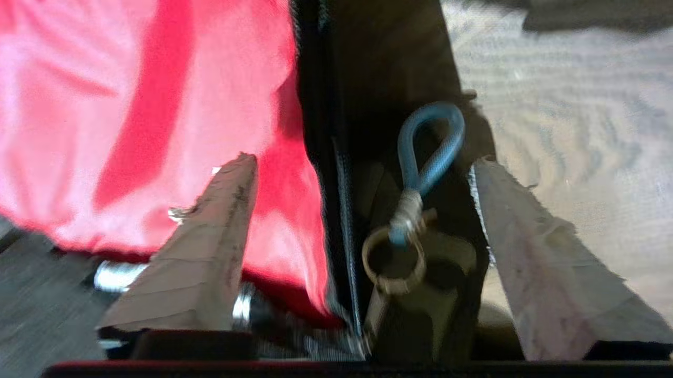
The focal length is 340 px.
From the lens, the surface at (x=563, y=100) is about 8.0 in away.
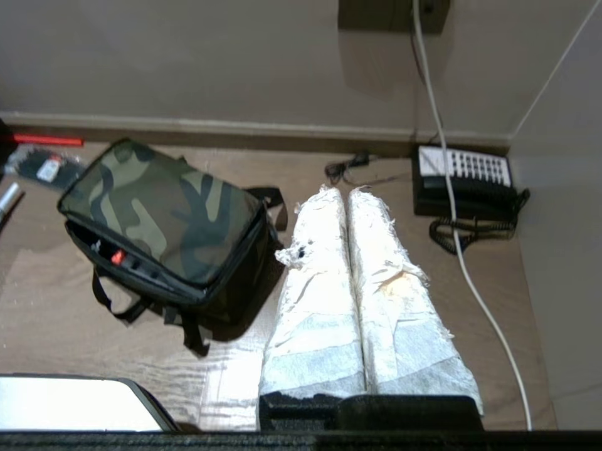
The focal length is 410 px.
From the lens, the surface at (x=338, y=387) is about 2.6 in away.
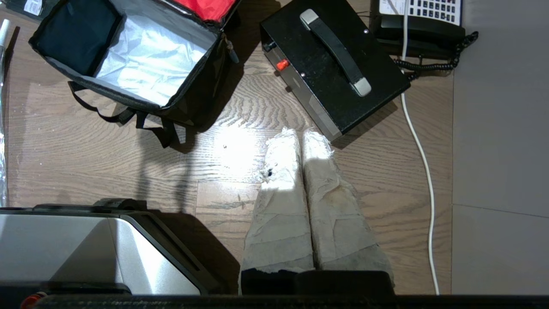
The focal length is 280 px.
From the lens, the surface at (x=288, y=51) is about 21.1 in away.
